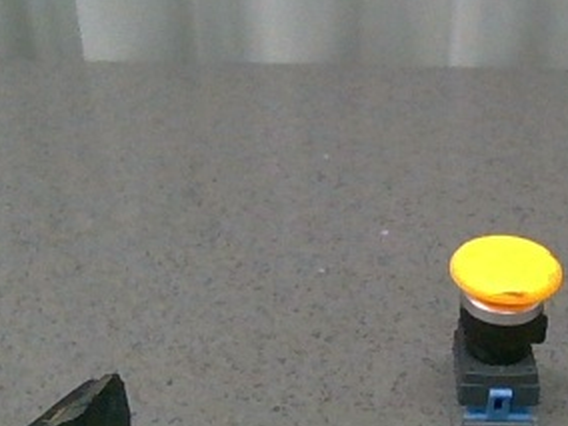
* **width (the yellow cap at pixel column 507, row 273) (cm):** 3.7
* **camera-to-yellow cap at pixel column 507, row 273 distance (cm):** 27.2
